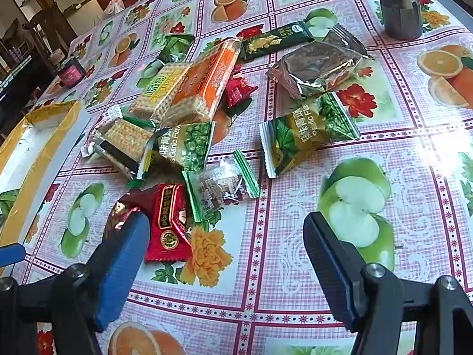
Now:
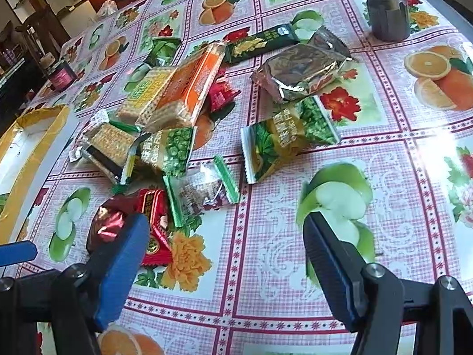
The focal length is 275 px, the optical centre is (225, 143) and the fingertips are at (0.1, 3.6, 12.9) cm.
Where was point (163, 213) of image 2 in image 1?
[181, 208]
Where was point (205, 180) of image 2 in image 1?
[225, 174]
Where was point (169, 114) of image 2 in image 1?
[186, 110]
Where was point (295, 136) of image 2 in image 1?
[315, 130]
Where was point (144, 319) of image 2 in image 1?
[162, 315]
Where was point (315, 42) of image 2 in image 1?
[330, 40]
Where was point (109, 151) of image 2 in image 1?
[123, 146]
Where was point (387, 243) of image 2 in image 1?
[406, 236]
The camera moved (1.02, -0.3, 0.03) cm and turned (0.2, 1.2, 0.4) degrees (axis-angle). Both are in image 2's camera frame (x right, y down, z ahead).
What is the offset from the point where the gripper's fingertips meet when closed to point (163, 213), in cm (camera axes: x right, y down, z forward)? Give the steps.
In image 1: (181, 208)
Lens distortion: too large to triangulate
Depth ≈ 19.2 cm
Right of the camera ≈ -4.6 cm
Down from the camera ≈ 5.1 cm
Offset = (right, down, depth) - fingertips = (-4.6, 5.1, 19.2) - (0.1, 3.6, 12.9) = (-4.7, 1.5, 6.3) cm
Would the fingertips close on that exact spot? no
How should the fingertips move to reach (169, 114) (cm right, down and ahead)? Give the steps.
In image 1: (186, 110)
Lens distortion: too large to triangulate
Depth ≈ 23.4 cm
Right of the camera = (x - centre x) * depth / focal length = (169 - 225) * 23.4 / 275 = -4.8 cm
Down from the camera = (y - centre y) * depth / focal length = (114 - 143) * 23.4 / 275 = -2.5 cm
Offset = (right, down, depth) - fingertips = (-4.8, -2.5, 23.4) - (0.1, 3.6, 12.9) = (-4.9, -6.1, 10.5) cm
Would the fingertips close on that exact spot? no
